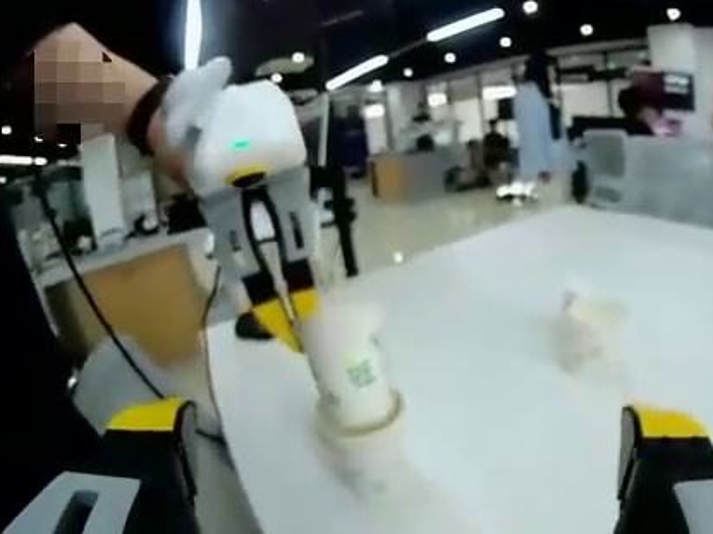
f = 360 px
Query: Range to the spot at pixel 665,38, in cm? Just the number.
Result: 265.8
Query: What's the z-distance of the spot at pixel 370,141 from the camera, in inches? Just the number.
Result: 216.1
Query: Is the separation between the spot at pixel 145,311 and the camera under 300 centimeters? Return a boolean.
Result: True
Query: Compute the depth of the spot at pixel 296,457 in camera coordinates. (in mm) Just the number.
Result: 342
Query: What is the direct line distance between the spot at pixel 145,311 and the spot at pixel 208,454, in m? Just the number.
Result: 1.724
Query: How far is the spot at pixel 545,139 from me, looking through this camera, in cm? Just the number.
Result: 208.1
